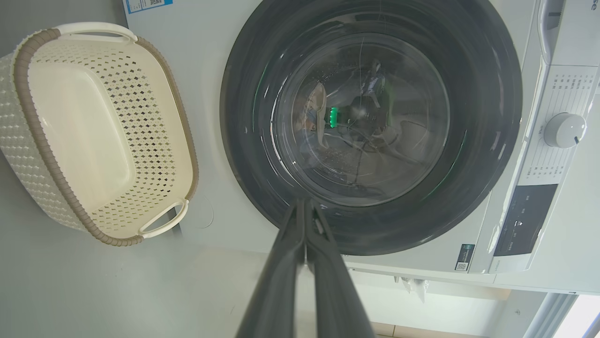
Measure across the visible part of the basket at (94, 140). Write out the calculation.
Physical size ≈ 26.9 cm
Edges: (62, 25), (125, 245)
Apparent size = sqrt((125 - 62)^2 + (245 - 25)^2) = 229 px
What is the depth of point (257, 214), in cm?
43.9
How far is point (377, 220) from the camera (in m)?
0.39
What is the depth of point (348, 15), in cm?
29.8
